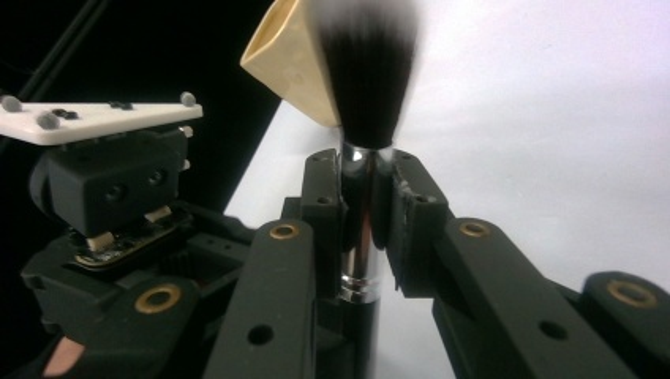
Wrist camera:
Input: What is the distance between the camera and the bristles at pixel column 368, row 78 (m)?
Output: 0.080 meters
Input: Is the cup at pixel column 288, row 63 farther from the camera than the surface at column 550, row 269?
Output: Yep
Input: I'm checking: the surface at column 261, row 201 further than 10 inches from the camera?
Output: Yep
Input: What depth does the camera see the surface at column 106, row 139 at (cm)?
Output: 13.6 centimeters
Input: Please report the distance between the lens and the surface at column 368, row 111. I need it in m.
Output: 0.084 meters
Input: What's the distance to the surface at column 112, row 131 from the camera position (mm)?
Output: 126 millimeters
